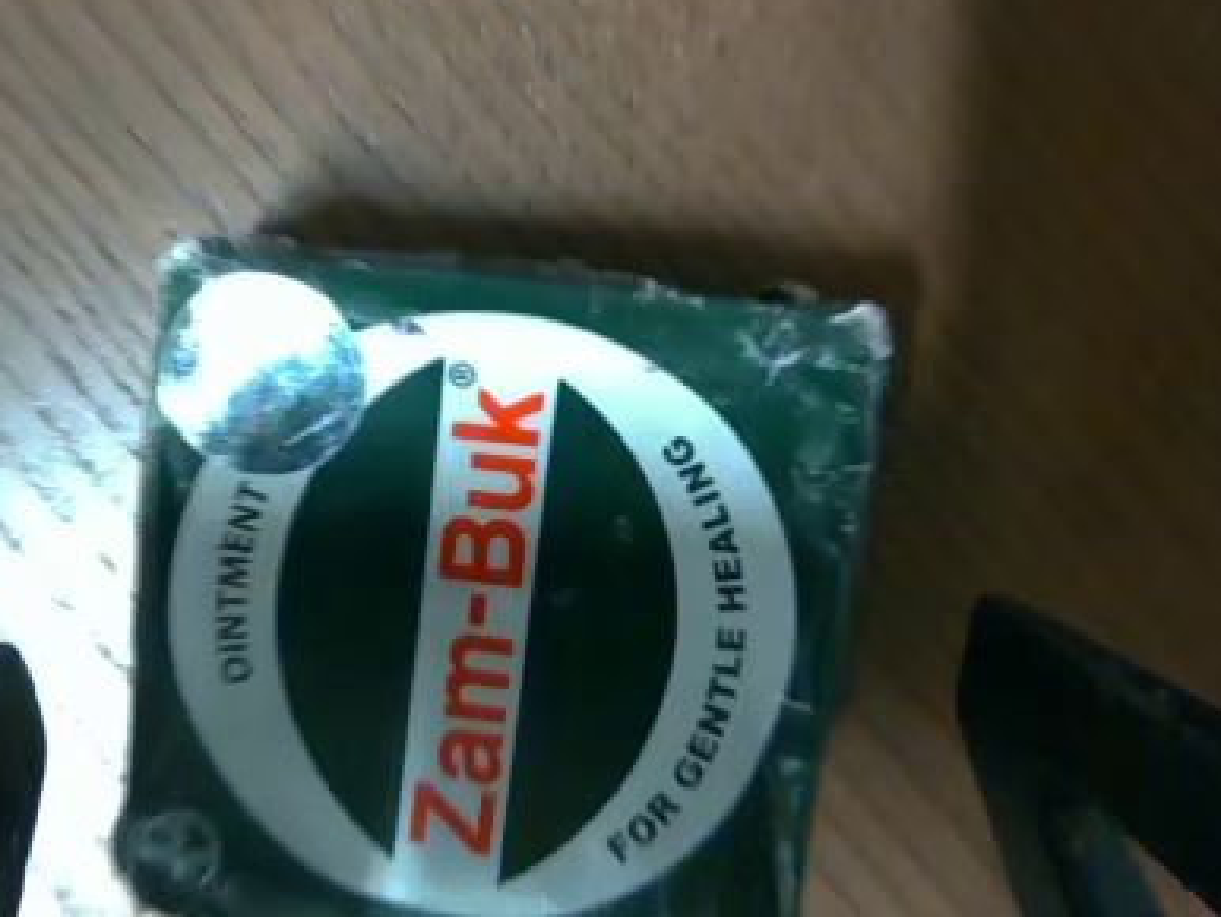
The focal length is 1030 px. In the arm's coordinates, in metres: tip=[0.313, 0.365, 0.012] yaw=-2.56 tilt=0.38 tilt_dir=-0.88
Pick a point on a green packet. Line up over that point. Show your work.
Green packet: at (514, 469)
Spot straight below the gripper: (469, 720)
Gap right in the picture ~ 0.003 m
Gap up in the picture ~ 0.025 m
Picture right, in the arm's axes = (cos(yaw), sin(yaw)) = (cos(-2.56), sin(-2.56)) = (-0.836, -0.549)
Picture up, in the arm's axes = (-sin(yaw), cos(yaw)) = (0.549, -0.836)
Move = gap right * picture right + gap up * picture up = 0.003 * (-0.836, -0.549) + 0.025 * (0.549, -0.836) = (0.011, -0.023) m
New position = tip + move = (0.313, 0.365) + (0.011, -0.023) = (0.324, 0.342) m
Distance to move = sqrt(0.011**2 + (-0.023)**2) = 0.025 m
Lined up already (within 0.02 m)? 0.025 >= 0.02, so no
